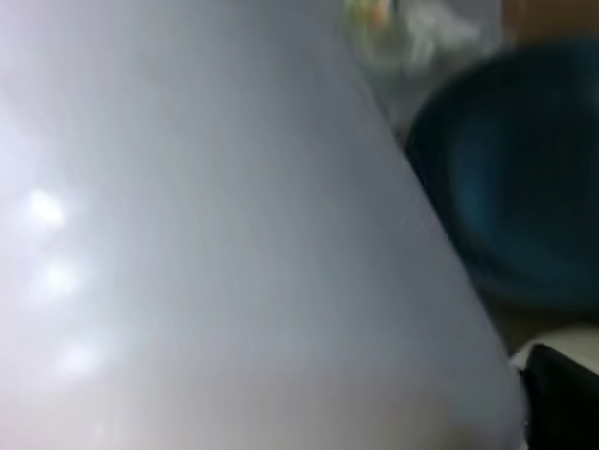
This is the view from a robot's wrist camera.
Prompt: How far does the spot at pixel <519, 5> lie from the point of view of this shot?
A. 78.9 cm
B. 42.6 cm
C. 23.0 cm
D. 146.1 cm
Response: B

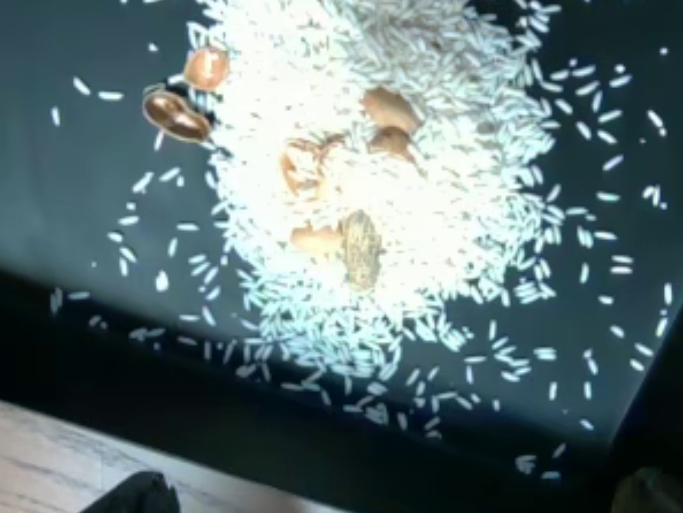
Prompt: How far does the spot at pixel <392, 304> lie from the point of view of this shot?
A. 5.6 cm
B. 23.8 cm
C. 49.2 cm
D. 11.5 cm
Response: B

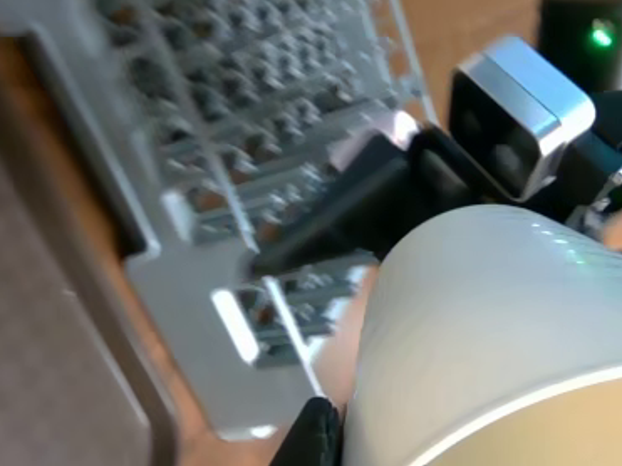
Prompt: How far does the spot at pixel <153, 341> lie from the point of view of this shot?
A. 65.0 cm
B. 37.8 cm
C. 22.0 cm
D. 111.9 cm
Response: B

